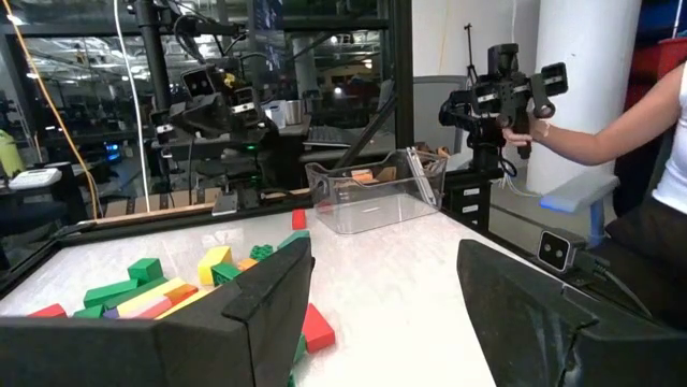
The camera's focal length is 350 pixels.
Input: Could you work out the full three-part move from my fingertips to the blocks seen at (161, 289), in meters? Return JSON. Use signs: + is right and down and forward.
Output: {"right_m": -0.239, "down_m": 0.196, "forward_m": 0.264}
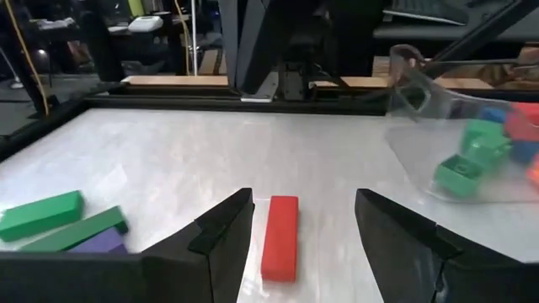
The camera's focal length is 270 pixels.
Input: Could you work out the full three-part move from my fingertips to the long red block, in meters? Return JSON. Use signs: + is right and down and forward.
Output: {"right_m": -0.004, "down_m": 0.082, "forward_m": 0.086}
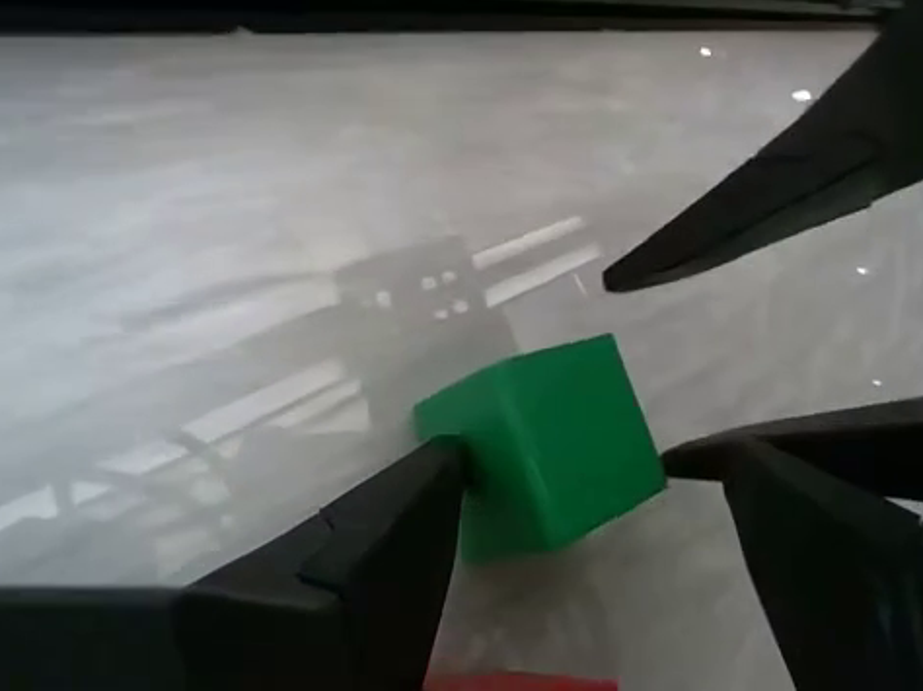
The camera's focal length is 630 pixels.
Input: Could you work out the full three-part move from my fingertips to the small green cube, in meters? Return JSON. Count right and down and forward as positive.
Output: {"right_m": -0.008, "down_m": -0.009, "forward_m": -0.011}
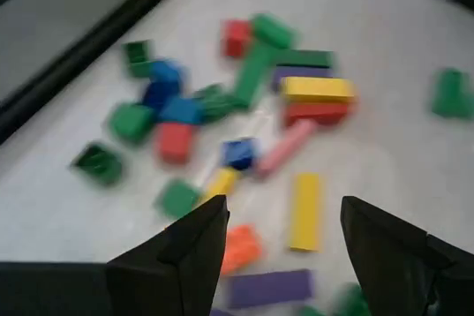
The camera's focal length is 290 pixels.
Input: Could you work out the full three-part move from my fingertips to the long yellow block, in meters? Return JSON. Count right and down and forward as positive.
Output: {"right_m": 0.043, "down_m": 0.085, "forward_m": 0.147}
